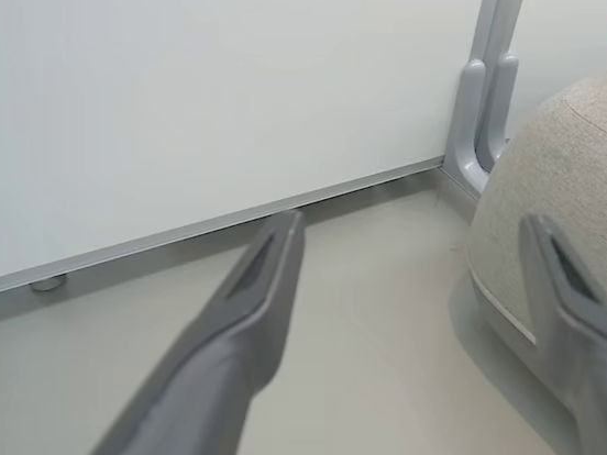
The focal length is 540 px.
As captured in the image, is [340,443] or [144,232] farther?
[144,232]

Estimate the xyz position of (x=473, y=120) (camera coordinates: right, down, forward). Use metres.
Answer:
(0.252, -0.160, 0.757)

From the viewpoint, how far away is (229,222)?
0.699 meters

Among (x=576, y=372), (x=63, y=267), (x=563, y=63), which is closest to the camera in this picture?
(x=576, y=372)

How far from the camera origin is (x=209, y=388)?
7.5 centimetres

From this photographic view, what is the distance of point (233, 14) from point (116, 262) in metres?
0.358

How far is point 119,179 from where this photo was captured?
593mm

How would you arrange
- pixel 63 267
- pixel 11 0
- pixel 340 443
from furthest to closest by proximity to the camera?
pixel 63 267
pixel 340 443
pixel 11 0

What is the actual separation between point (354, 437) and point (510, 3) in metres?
0.586

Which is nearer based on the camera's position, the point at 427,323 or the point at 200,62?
the point at 200,62

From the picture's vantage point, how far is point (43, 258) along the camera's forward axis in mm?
611

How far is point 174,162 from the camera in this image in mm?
609

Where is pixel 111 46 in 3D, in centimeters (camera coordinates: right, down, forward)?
(-17.1, -16.4, 50.4)

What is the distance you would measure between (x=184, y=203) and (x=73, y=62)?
202mm

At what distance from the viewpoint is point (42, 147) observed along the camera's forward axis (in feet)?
1.756

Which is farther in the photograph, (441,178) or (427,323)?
(441,178)

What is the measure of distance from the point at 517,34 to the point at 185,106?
0.480 metres

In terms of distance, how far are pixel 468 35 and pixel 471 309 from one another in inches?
14.49

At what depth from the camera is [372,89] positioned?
667 mm

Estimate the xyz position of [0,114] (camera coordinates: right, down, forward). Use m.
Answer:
(-0.260, -0.099, 0.500)

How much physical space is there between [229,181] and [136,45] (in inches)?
7.72

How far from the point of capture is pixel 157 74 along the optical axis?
539mm

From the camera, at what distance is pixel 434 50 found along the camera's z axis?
2.206 ft
